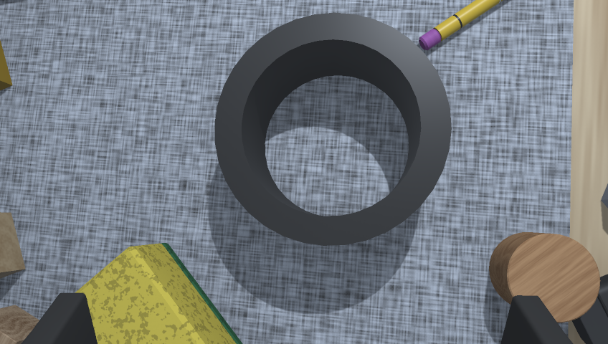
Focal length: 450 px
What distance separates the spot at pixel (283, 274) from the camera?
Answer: 23.2 cm.
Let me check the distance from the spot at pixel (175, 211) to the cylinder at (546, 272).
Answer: 18.3 cm.
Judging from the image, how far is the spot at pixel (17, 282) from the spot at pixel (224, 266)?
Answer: 12.0 cm.
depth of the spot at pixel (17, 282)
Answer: 25.0 cm.
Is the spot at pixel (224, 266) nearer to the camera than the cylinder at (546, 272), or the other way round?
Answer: The cylinder at (546, 272).
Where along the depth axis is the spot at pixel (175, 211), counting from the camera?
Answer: 24.3 cm.
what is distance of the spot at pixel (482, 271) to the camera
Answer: 22.0 cm.
